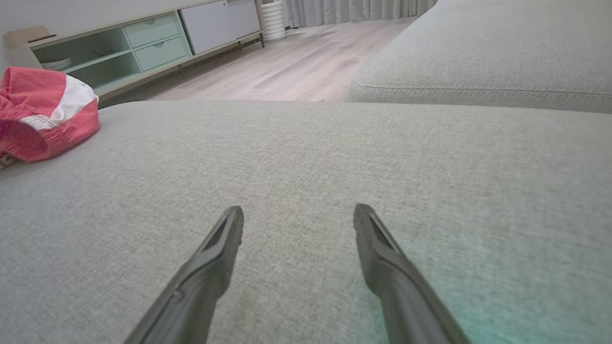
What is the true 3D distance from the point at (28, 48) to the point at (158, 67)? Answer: 28.5 inches
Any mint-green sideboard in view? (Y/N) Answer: Y
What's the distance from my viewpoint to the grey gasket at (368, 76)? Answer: I can't spot any grey gasket.
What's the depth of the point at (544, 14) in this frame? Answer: 19.3 inches
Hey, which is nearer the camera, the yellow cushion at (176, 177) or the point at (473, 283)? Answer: No yellow cushion in view, so I can't say.
